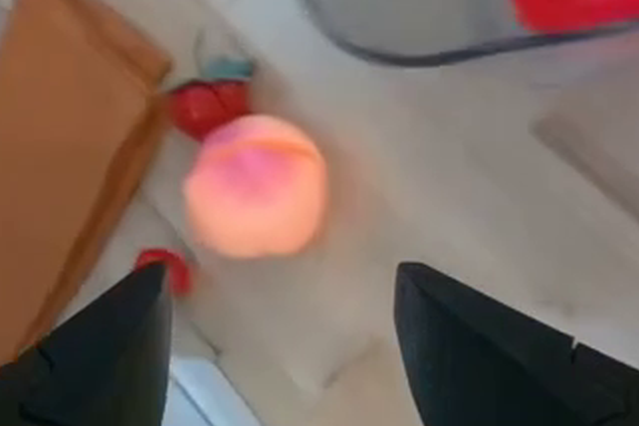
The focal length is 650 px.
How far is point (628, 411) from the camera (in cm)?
6.0
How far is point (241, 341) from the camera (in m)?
0.275
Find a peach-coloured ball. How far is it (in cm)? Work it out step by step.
Pixel: (255, 188)
Edges: (184, 187), (327, 187)
Size in the image = 327 - 184 = 143 px
Real size ≈ 5.3 cm
Distance from the camera = focal length · real size / size in the image = 650 · 5.3 / 143 = 24.1 cm
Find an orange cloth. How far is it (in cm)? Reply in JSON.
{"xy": [56, 148], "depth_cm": 32.3}
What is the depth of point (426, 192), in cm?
23.2
